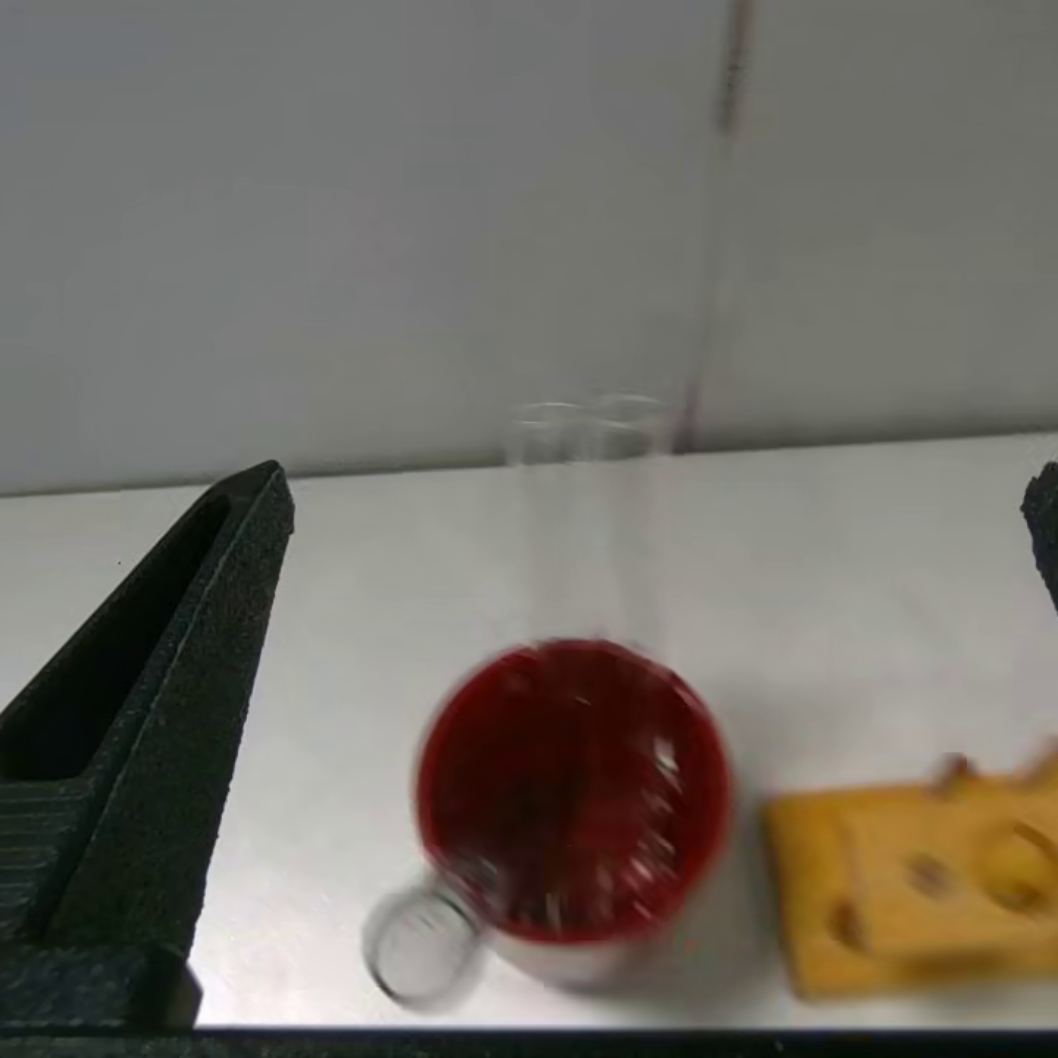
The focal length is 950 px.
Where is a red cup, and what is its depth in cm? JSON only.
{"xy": [573, 761], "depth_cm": 30.7}
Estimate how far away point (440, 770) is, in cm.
25.4
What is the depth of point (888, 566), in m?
0.39
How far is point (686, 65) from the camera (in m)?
0.28
